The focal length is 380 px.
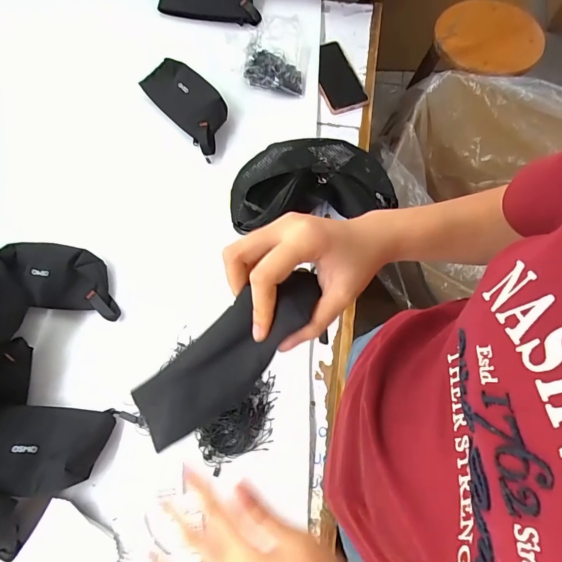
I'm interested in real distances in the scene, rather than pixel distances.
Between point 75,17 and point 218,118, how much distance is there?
44.0cm

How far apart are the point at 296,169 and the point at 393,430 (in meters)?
0.37

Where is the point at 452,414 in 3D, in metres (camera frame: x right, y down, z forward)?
(0.117, 0.091, 0.258)

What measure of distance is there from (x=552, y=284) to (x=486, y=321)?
38 mm

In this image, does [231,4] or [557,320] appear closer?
[557,320]

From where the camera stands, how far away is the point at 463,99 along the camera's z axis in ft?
3.10

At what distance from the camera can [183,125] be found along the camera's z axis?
25.58 inches

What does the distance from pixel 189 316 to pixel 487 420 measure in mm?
435

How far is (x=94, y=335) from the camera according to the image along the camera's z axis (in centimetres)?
55.3

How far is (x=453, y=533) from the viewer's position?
0.22 meters

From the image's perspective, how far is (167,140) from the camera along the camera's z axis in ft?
2.20

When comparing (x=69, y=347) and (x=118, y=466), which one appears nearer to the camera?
(x=118, y=466)

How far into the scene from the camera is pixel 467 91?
0.94m

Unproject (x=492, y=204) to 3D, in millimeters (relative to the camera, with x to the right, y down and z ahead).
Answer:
(196, -71, 349)

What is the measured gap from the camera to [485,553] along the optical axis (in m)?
0.19

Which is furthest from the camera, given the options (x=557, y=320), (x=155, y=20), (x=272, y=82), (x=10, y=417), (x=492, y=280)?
(x=155, y=20)

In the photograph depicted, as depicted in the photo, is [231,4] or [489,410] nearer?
[489,410]

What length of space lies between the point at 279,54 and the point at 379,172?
11.75 inches

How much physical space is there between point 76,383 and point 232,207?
0.34 meters

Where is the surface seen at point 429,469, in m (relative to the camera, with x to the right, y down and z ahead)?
(0.101, 0.128, 0.256)

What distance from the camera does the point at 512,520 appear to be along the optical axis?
16.7cm

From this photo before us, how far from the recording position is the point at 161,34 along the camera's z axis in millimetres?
764

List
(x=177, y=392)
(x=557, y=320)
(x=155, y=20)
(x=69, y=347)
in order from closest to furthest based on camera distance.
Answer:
(x=557, y=320) < (x=177, y=392) < (x=69, y=347) < (x=155, y=20)
